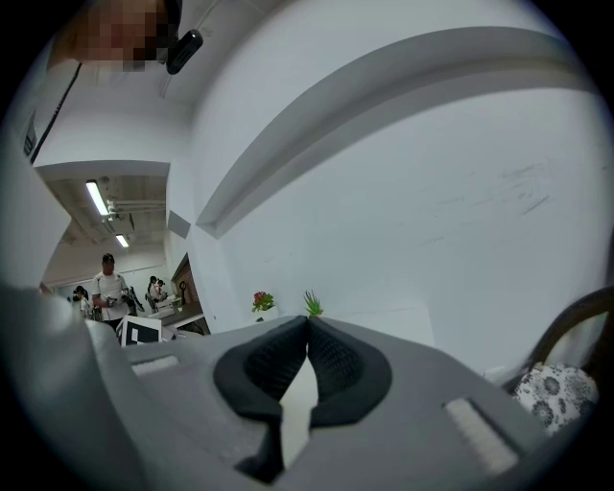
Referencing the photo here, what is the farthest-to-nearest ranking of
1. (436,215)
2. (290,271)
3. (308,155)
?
(290,271) → (308,155) → (436,215)

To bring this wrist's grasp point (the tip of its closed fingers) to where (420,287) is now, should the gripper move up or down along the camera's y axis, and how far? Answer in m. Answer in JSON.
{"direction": "down", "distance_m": 0.078}

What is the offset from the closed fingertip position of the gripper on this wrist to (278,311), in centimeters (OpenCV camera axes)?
(-15.1, 30.7, 61.2)

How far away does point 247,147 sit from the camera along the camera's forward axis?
488 mm

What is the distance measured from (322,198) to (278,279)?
436 millimetres

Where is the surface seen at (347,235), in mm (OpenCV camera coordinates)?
(133, -27, 479)

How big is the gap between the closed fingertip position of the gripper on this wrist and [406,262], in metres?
0.406

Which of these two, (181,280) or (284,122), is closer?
(284,122)

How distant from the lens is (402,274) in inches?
15.37

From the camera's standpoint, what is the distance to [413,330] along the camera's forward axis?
29.1 centimetres

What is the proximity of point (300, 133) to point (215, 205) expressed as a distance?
2.275 ft

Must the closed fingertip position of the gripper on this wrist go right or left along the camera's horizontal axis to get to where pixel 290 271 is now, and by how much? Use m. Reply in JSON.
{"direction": "left", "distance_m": 0.076}

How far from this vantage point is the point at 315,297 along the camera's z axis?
58.1cm

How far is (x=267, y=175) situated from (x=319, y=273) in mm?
535

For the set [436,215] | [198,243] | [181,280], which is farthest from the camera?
[181,280]

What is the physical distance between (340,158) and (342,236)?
0.909 ft

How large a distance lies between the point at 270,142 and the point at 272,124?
0.092 metres

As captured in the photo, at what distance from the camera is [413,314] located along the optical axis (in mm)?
353

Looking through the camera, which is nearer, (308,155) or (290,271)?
(308,155)

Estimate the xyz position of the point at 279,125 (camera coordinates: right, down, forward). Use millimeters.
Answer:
(-104, -427, 432)

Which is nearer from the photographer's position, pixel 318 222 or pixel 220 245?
pixel 318 222

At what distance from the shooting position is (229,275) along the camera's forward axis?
3.321 feet

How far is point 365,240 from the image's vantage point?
1.470 feet

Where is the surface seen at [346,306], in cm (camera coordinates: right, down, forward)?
(14.2, 23.4, 50.4)

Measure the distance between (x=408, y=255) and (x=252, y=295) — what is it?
853mm

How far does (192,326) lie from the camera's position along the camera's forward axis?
2510mm

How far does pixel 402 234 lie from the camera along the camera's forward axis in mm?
382
